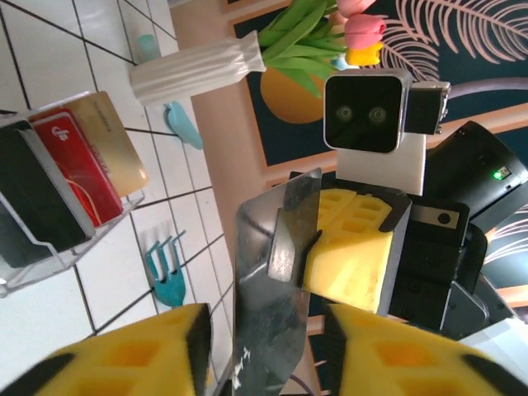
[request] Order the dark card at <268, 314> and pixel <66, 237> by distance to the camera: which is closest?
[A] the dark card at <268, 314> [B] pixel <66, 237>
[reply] [A]
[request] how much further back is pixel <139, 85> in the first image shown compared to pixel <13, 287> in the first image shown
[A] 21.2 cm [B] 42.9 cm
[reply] [A]
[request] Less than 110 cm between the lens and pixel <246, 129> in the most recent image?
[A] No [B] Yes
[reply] [B]
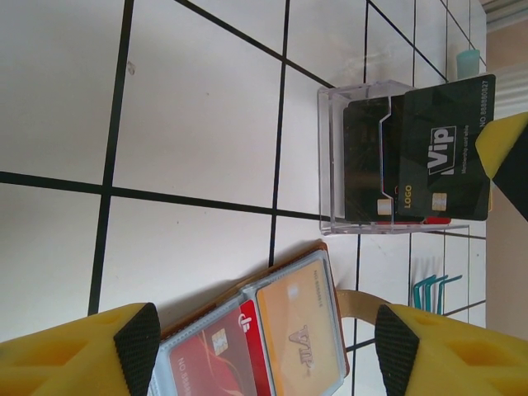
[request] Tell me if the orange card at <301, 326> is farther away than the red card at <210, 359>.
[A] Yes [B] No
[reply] [A]
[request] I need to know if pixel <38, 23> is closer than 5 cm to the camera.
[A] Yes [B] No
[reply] [B]
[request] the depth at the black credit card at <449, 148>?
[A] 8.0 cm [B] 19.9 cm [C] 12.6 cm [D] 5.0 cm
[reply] [B]
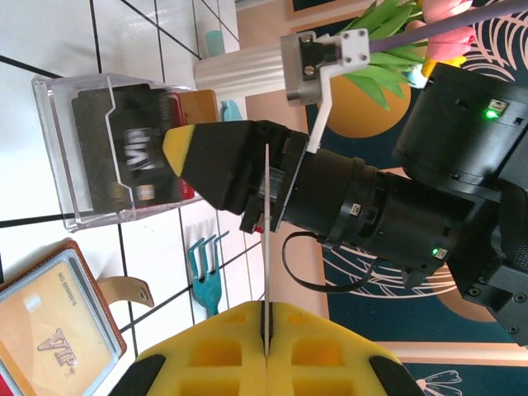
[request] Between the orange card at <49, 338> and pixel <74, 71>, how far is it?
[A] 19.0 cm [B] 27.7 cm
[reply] [A]
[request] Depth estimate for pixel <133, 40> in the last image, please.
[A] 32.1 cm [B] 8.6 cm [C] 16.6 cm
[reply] [A]
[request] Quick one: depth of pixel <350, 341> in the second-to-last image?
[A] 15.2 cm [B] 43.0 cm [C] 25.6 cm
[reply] [C]
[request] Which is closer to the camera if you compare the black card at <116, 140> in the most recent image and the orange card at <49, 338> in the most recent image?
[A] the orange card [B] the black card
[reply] [A]
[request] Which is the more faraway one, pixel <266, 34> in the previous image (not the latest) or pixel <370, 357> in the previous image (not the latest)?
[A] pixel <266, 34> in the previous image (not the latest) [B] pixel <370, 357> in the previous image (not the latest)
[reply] [B]
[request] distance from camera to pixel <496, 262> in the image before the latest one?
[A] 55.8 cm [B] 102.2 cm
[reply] [A]
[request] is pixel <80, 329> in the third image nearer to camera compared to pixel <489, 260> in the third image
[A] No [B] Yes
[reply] [A]
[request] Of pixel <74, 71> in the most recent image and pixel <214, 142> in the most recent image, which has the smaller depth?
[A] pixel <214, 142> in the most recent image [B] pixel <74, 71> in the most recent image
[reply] [A]
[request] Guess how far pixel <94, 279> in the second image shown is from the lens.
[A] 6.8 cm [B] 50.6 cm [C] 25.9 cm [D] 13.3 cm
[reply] [D]
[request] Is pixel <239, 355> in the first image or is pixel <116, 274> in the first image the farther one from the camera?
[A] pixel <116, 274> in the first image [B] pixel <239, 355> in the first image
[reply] [A]
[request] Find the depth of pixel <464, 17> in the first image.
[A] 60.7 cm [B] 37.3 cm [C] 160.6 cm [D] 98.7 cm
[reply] [A]
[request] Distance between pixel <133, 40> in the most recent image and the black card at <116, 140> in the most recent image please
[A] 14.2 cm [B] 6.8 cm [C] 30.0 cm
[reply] [A]
